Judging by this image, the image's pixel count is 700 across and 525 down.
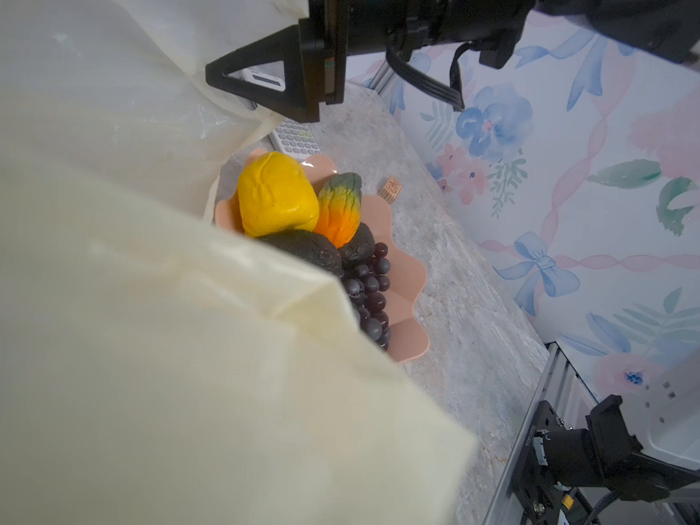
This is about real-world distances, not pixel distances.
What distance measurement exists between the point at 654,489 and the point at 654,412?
0.083 metres

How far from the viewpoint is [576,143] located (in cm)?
61.9

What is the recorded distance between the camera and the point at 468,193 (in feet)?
2.473

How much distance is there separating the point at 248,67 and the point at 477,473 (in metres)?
0.468

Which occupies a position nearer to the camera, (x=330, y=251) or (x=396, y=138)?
(x=330, y=251)

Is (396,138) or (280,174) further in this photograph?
(396,138)

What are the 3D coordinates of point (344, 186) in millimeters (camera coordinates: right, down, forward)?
(-8, -75, 318)

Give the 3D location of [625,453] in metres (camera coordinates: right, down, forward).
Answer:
(0.304, 0.199, 0.360)

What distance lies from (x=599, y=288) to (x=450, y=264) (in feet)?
1.021

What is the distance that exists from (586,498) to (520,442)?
126 millimetres

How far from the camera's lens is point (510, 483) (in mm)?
397

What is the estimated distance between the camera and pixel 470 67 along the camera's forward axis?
702 millimetres

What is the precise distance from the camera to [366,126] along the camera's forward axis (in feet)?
2.140

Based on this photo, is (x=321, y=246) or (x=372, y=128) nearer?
(x=321, y=246)

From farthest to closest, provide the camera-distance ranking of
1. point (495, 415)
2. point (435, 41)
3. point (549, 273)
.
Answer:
point (549, 273) → point (495, 415) → point (435, 41)

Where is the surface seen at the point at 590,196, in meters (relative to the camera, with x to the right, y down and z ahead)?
(0.454, -0.117, 0.620)

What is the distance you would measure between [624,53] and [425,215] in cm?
39.4

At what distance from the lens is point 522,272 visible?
0.718m

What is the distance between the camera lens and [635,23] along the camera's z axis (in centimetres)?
15.4

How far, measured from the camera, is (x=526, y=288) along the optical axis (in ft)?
2.361

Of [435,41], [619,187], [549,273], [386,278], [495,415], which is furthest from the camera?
[549,273]

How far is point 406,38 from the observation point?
17.6 cm

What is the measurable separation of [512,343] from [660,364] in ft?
0.903
